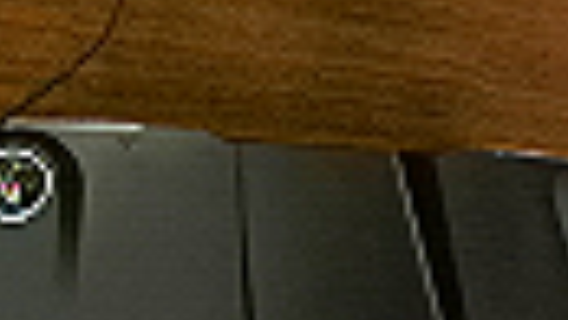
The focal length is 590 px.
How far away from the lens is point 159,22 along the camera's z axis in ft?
2.587

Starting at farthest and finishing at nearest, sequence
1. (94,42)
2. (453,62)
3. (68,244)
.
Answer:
(453,62)
(94,42)
(68,244)

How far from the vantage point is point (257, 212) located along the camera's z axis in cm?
52.5

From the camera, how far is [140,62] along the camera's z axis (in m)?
0.772

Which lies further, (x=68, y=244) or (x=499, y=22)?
(x=499, y=22)

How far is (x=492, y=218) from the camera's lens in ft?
1.821

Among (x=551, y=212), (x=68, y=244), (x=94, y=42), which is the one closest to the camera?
(x=68, y=244)

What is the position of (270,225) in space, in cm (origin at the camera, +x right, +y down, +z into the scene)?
(-1.2, 5.7, 52.2)

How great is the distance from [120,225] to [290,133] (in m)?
0.422

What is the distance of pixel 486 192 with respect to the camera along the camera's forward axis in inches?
22.22

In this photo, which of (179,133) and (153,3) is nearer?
(179,133)

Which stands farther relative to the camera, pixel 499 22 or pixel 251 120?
pixel 499 22

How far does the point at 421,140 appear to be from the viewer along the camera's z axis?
2.965ft

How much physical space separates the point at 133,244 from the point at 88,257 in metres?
0.034

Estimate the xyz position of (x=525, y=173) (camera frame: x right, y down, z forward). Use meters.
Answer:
(0.232, 0.012, 0.587)

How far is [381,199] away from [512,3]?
579mm

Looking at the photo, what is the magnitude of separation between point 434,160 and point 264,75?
1.088ft

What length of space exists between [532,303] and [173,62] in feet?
1.695

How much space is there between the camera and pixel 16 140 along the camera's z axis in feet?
1.427

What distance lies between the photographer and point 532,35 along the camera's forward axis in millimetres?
958

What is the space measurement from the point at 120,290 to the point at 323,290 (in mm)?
173

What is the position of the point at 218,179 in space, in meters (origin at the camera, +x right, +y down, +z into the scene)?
(-0.054, 0.016, 0.483)

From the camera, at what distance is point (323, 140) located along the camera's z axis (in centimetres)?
84.5
